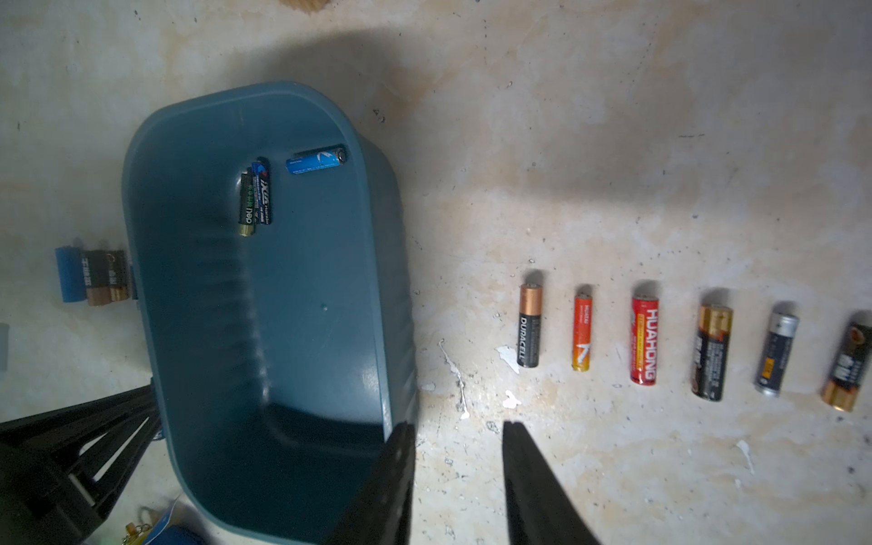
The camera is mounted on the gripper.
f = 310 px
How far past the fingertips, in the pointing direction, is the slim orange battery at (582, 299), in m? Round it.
0.09 metres ahead.
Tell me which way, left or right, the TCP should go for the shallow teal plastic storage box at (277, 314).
My answer: left.
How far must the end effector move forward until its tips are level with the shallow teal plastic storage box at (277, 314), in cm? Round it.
Approx. 14 centimetres.
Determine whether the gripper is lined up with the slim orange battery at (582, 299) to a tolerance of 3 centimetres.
Nope.
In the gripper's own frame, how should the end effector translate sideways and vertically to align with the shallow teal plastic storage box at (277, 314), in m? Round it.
It's 0.14 metres to the left and 0.05 metres down.
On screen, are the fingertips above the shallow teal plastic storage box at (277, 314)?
Nope.
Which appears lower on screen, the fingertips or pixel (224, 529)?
Pixel (224, 529) is lower in the shot.
